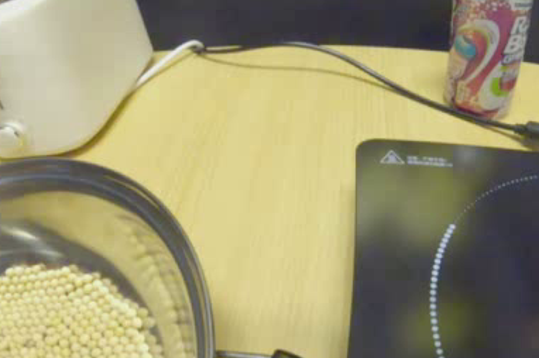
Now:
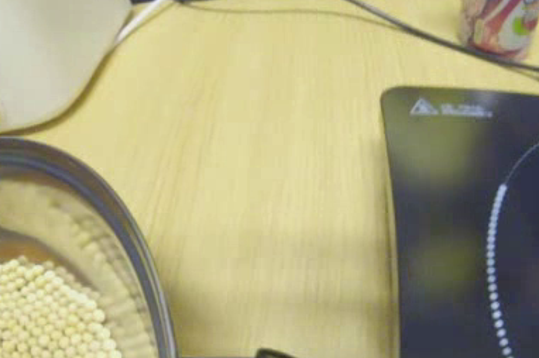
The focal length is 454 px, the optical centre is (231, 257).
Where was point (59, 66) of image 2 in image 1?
[85, 102]
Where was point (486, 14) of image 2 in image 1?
[466, 76]
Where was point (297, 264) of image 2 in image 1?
[273, 289]
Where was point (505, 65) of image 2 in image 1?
[482, 124]
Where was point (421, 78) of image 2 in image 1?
[401, 134]
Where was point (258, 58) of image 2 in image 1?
[261, 110]
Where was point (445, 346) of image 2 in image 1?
[388, 355]
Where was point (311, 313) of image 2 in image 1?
[282, 335]
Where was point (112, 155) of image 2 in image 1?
hidden
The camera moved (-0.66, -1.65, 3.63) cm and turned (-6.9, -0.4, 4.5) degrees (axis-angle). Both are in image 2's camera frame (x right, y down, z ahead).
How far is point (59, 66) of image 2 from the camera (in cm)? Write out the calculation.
Match in image 1: (85, 102)
Lens distortion: too large to triangulate
Depth by eye ≈ 30.3 cm
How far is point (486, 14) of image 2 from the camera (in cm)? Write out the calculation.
Match in image 1: (466, 76)
Lens distortion: too large to triangulate
Depth by eye ≈ 25.3 cm
